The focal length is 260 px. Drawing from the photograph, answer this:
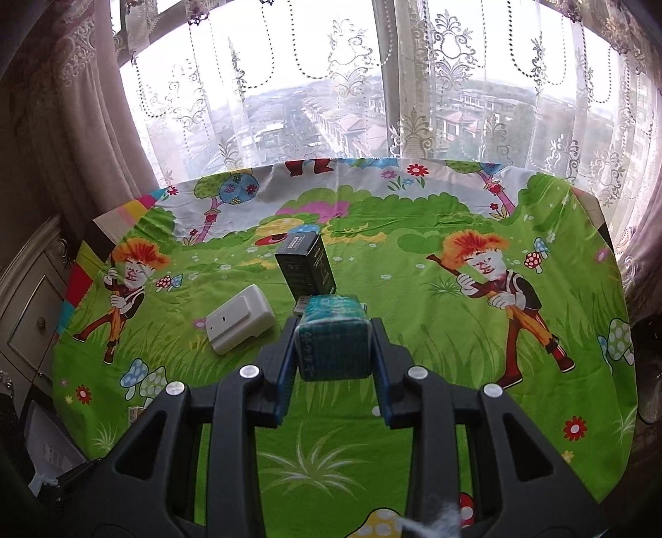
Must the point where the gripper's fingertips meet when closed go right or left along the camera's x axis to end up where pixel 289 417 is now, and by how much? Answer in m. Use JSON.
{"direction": "left", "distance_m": 0.044}

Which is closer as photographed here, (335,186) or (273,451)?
(273,451)

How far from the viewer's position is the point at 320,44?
14.75 inches

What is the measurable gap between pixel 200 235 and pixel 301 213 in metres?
0.215

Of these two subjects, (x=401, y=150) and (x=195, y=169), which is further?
(x=195, y=169)

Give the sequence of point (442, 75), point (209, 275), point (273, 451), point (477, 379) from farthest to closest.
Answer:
point (442, 75) > point (209, 275) > point (477, 379) > point (273, 451)

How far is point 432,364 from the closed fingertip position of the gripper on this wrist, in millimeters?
149

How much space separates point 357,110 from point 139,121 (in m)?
0.562

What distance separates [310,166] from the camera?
0.528 m

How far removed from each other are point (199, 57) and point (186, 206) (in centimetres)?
36.6

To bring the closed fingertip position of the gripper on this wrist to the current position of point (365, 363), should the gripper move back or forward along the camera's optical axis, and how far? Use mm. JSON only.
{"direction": "back", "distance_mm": 34}

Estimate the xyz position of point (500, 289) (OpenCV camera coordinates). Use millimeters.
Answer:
(211, 42, 274)

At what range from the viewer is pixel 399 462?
0.154m

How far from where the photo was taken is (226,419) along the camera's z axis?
52 mm

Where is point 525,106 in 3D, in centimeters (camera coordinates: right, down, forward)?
(43.8, -34.8, 38.5)

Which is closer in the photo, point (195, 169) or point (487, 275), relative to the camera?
point (487, 275)

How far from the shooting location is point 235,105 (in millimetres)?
478

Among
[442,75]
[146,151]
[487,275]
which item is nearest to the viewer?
[487,275]

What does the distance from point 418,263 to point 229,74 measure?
548mm

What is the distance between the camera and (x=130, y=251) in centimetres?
38.3

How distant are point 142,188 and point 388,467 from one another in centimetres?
69.9

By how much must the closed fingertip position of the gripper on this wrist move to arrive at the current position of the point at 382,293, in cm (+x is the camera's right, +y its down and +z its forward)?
(5.7, 0.7, 17.5)

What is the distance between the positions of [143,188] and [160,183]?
0.077 meters

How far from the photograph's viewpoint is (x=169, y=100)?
18.17 inches

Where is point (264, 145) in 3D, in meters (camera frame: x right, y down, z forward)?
(-0.165, -0.259, 0.537)

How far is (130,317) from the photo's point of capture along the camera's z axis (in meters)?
0.313

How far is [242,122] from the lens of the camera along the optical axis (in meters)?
0.502
